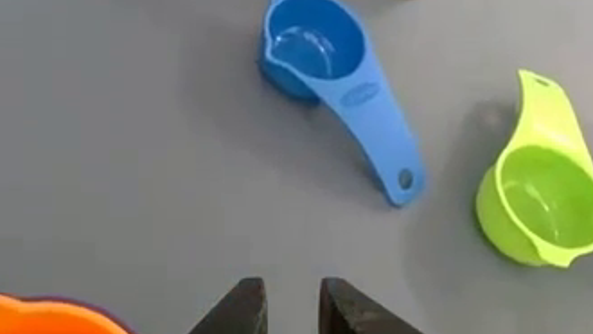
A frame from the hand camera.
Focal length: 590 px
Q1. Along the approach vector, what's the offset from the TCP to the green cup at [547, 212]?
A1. 211 millimetres in the pointing direction.

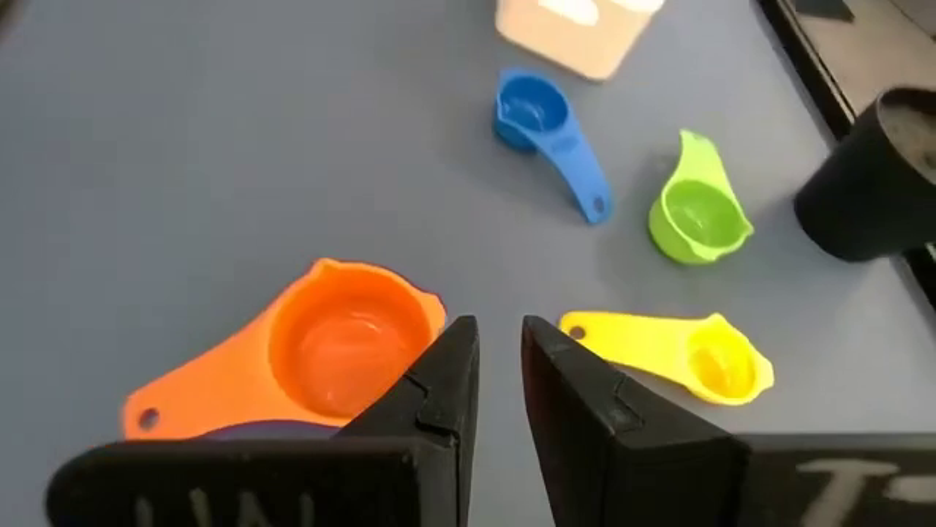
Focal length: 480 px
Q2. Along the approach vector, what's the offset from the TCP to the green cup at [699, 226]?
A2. 263 millimetres in the pointing direction.

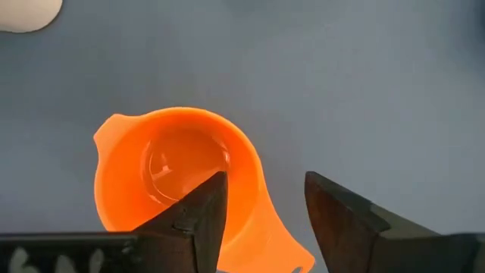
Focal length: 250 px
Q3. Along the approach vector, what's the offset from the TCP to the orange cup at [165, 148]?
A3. 44 millimetres in the pointing direction.

